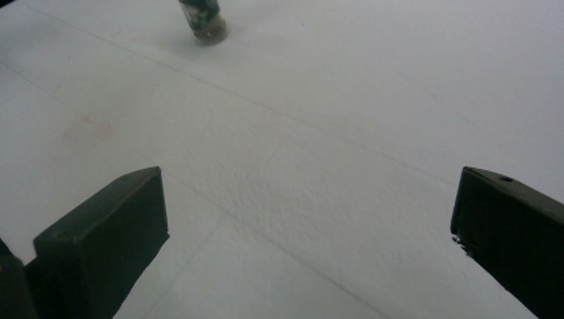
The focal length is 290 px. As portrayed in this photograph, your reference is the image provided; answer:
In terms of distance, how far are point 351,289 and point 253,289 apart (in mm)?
57

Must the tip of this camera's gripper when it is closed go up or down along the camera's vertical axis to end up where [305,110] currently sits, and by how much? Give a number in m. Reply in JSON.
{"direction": "up", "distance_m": 0.047}

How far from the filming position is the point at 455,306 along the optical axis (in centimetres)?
15.1

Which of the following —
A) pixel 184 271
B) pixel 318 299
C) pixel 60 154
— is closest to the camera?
pixel 318 299

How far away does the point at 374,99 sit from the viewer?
0.776 feet

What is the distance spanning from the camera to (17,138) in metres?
0.28

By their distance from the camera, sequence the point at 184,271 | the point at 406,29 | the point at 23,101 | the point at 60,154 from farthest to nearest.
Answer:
1. the point at 23,101
2. the point at 406,29
3. the point at 60,154
4. the point at 184,271

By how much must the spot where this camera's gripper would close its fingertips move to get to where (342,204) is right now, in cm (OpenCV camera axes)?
(3.1, 2.3, 7.9)

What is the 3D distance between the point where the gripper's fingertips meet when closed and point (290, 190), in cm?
9.1

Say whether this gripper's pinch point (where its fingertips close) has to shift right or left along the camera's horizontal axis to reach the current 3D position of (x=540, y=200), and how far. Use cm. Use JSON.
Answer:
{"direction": "right", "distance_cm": 5.3}

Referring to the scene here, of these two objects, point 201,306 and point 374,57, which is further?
point 374,57

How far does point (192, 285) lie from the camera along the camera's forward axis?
177mm

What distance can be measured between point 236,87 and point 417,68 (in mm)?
161

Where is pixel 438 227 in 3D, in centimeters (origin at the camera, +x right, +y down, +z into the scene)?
(9.5, 4.2, 17.4)

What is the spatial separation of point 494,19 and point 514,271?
0.952 feet

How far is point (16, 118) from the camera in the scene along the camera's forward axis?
293mm

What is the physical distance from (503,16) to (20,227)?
17.74 inches

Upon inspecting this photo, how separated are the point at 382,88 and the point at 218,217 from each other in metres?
0.17

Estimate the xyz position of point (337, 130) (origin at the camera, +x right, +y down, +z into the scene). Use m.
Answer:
(0.043, -0.022, 0.224)

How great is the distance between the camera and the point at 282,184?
0.21m

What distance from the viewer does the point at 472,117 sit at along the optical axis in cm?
21.3

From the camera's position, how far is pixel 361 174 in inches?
7.90

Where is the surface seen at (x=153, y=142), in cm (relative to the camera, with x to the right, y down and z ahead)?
(-10.9, -1.4, 24.7)

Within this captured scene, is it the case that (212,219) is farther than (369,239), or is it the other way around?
(212,219)

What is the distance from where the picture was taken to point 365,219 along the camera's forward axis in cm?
18.3

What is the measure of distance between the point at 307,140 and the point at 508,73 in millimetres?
171

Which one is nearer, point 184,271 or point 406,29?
point 184,271
